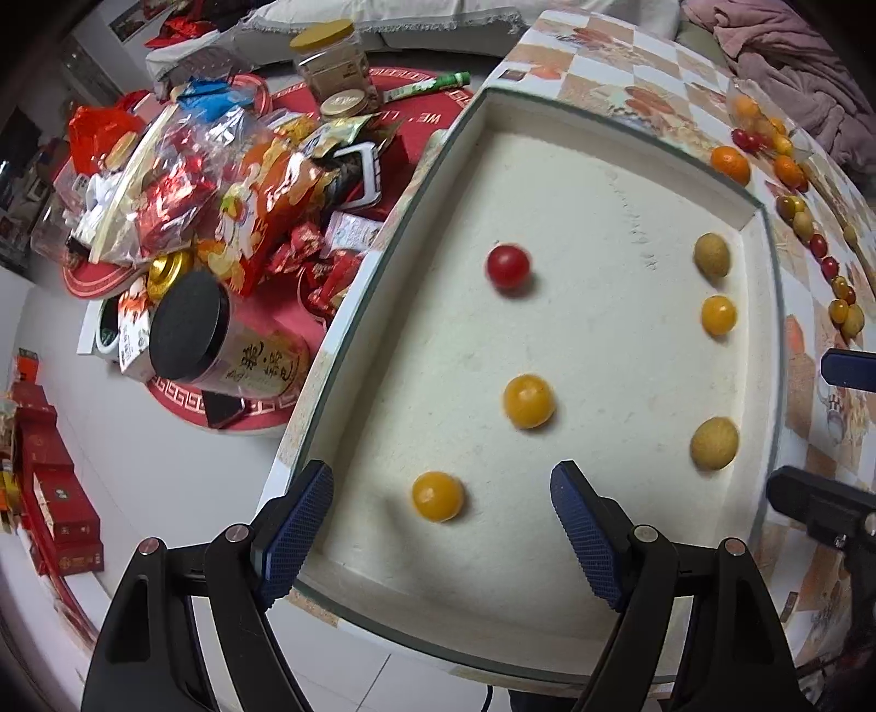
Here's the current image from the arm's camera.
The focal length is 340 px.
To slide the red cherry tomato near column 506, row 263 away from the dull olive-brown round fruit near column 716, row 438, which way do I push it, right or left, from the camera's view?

left

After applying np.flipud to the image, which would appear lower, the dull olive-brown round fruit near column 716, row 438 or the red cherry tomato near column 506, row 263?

the red cherry tomato

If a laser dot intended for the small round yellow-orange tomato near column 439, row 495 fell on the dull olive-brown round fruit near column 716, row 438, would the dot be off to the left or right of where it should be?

right

